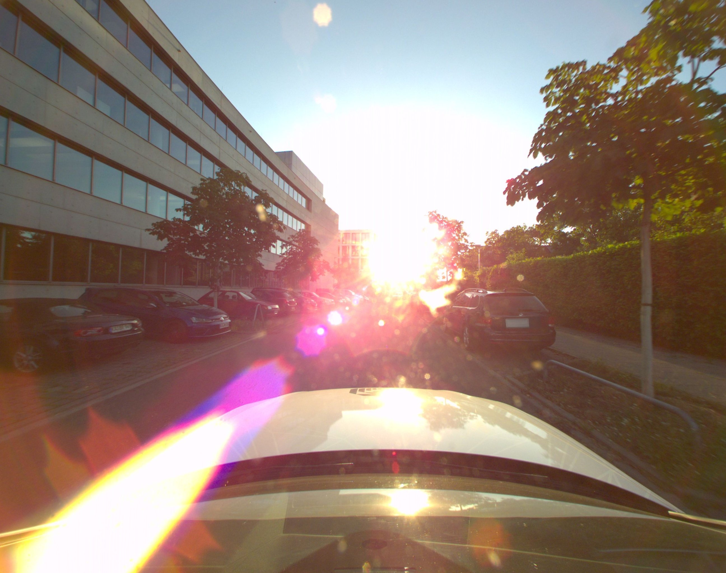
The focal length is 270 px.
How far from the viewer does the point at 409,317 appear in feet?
48.6

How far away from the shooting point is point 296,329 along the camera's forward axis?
34.8ft

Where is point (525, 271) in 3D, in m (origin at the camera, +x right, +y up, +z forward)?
(6.78, 0.58, 11.73)

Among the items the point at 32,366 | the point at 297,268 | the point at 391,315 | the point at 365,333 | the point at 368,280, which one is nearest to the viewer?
the point at 32,366

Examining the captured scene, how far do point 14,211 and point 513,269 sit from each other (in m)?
18.6

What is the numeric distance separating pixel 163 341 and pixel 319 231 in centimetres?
3416

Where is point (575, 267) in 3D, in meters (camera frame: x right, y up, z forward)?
(6.72, 0.54, 8.81)

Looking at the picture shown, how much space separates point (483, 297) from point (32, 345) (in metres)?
8.48

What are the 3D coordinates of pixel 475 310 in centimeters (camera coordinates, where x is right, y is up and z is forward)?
(245, -56, 618)

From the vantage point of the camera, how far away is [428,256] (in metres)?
12.4

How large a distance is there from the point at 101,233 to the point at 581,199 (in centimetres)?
1584

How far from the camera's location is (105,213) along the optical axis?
448 inches

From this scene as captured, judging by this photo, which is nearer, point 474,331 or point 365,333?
point 474,331

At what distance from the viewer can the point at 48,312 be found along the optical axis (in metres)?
4.99

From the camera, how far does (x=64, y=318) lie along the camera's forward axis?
5039 millimetres

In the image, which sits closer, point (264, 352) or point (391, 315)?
point (264, 352)

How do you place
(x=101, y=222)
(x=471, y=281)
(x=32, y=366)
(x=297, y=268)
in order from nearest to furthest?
1. (x=32, y=366)
2. (x=101, y=222)
3. (x=297, y=268)
4. (x=471, y=281)

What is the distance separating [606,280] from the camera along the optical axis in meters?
7.60

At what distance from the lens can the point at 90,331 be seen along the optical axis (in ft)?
16.3

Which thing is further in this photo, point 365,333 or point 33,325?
point 365,333

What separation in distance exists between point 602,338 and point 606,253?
234 centimetres

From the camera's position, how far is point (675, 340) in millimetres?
6077

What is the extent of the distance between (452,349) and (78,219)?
14.2m
